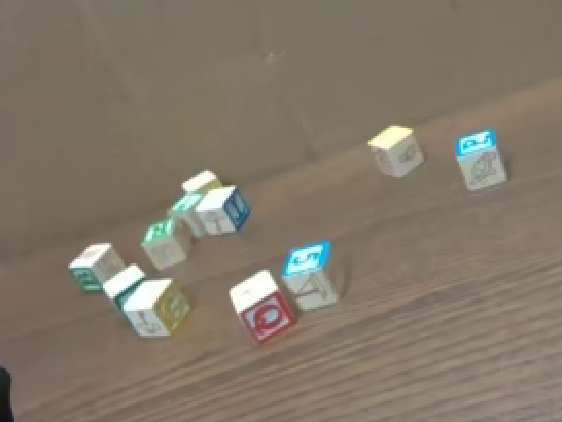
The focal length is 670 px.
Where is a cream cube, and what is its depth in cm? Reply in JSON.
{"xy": [95, 266], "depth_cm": 57.8}
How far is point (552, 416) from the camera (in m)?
0.30
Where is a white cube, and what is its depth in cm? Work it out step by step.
Location: (476, 147)
Endpoints: (473, 135), (486, 185)
Apparent span = sqrt((486 - 473)^2 + (185 - 135)^2) = 52 px
Actual span: about 3.7 cm
Distance = focal length * actual span / apparent span = 670 * 3.7 / 52 = 47.7 cm
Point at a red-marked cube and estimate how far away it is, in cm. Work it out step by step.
Location: (260, 303)
Endpoints: (247, 281), (277, 333)
Apparent span = sqrt((277 - 247)^2 + (333 - 281)^2) = 60 px
Actual span: about 3.9 cm
Distance = focal length * actual span / apparent span = 670 * 3.9 / 60 = 43.5 cm
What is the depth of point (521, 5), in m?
0.57
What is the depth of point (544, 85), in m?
0.59
